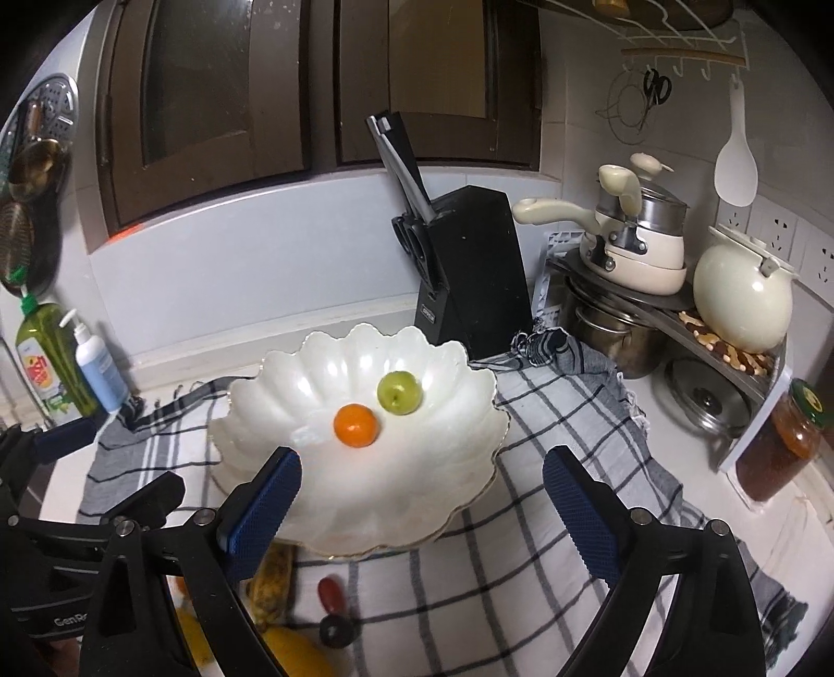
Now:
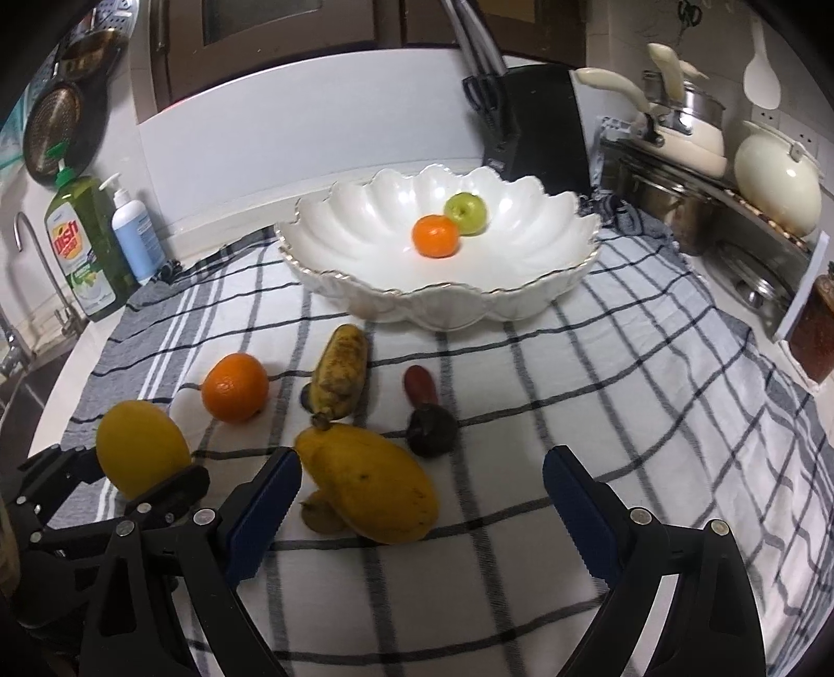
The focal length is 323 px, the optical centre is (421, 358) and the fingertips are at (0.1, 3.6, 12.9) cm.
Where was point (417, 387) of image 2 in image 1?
[328, 598]
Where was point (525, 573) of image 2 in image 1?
out of view
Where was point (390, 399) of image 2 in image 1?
[310, 598]
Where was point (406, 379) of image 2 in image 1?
[320, 590]
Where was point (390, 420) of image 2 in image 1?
[311, 613]
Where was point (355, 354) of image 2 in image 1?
[279, 572]
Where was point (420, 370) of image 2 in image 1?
[331, 580]
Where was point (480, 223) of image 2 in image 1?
[414, 404]
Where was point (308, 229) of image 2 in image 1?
[239, 417]
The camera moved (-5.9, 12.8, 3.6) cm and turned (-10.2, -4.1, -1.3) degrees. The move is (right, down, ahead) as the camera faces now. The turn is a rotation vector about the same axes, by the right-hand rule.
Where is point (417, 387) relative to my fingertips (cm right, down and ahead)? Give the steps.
Same point in image 1: (328, 598)
Lens distortion: too large to triangulate
Depth by eye ~ 18.6 cm
Right of the camera = (x - centre x) * depth / focal length = (417 - 421) * 18.6 / 323 = -0.2 cm
Down from the camera = (y - centre y) * depth / focal length = (387 - 358) * 18.6 / 323 = 1.7 cm
From the fingertips = (right, down, depth) - fingertips = (-0.2, 1.7, 18.6) - (0.1, 3.6, 12.9) = (-0.3, -1.9, 5.7) cm
Is that point where the fingertips would close? no
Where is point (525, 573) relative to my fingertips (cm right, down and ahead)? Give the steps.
Same point in image 1: out of view, so can't triangulate
Depth by eye ~ 12.2 cm
Right of the camera ~ 4.9 cm
Down from the camera ~ 10.2 cm
From the fingertips = (right, down, depth) - fingertips = (4.9, 10.2, 12.2) - (0.1, 3.6, 12.9) = (4.8, 6.6, -0.7) cm
Is that point where the fingertips would close? no
